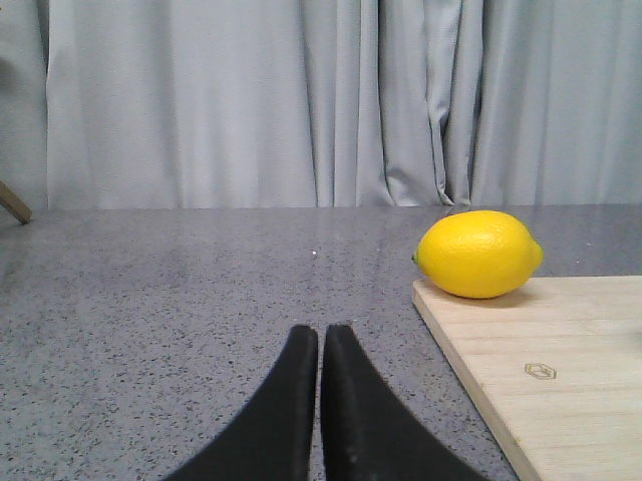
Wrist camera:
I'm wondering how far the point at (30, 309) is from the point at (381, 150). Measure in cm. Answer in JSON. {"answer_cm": 48.3}
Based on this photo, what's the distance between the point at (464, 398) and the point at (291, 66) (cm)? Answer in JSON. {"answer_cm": 50.8}
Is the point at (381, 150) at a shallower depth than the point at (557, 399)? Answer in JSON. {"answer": false}
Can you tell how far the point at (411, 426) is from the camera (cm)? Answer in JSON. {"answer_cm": 7.5}
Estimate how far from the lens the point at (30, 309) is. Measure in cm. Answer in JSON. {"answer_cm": 40.1}
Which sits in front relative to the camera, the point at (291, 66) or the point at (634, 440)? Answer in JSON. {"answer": "point at (634, 440)"}
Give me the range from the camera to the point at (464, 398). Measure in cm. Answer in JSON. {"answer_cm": 29.4}
